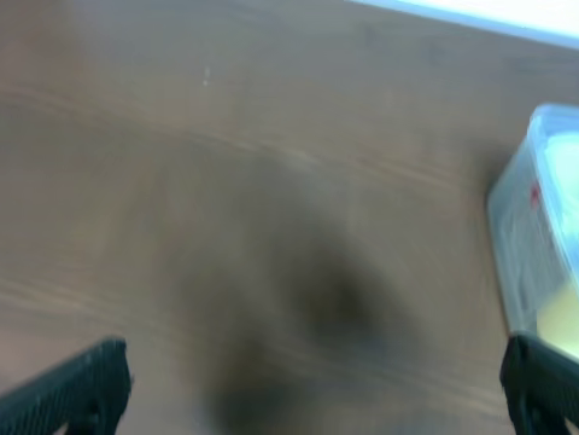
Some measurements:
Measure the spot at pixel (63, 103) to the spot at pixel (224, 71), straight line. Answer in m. 0.164 meters.
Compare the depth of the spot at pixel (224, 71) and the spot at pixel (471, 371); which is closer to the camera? The spot at pixel (471, 371).
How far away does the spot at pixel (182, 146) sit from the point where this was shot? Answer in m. 0.368 meters.
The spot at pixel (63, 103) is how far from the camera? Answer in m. 0.392 meters.
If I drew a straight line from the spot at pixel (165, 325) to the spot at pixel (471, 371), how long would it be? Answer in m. 0.214 meters.
